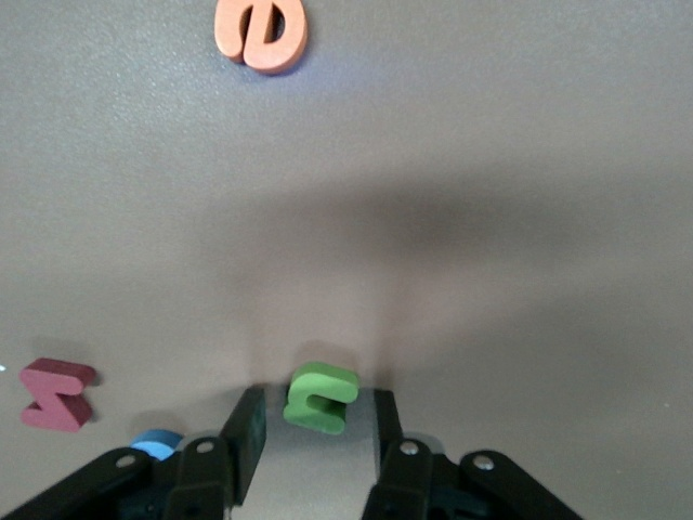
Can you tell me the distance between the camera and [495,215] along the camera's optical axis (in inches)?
5.58

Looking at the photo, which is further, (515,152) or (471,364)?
(471,364)

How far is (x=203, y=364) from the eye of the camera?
15.6 centimetres

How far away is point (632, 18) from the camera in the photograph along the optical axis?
126 mm

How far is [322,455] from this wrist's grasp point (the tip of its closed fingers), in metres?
0.018

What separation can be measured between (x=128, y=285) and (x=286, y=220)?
61 mm

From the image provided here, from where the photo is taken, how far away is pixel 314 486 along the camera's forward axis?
0.171 m

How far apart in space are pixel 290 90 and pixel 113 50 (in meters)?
0.056

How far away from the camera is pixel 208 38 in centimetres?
12.7

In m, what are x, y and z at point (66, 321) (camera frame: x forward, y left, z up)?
(0.151, 0.103, -0.022)

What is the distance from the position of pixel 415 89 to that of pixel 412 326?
8.1cm

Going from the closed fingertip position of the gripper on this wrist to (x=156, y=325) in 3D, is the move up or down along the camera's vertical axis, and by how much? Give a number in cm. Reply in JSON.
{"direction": "up", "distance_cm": 3.7}

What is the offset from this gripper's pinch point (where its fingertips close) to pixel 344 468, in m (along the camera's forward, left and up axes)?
(0.005, -0.009, -0.024)

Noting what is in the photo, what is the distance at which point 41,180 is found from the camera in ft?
0.452

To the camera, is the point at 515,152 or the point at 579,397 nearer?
the point at 515,152

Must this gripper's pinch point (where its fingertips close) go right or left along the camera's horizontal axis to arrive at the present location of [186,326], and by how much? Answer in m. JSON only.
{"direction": "left", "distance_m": 0.048}

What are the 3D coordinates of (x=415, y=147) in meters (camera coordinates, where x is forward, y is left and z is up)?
(0.136, -0.021, 0.037)

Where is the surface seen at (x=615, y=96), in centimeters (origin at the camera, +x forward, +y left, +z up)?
(13.2, -8.5, 5.2)

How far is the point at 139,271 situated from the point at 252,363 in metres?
0.052

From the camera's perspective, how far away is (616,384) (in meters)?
0.159

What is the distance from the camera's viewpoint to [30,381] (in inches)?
5.85

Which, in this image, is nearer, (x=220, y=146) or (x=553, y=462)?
(x=220, y=146)

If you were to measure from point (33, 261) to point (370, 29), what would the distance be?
138 mm

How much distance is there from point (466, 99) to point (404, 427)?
0.122 m

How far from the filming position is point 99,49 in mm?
128
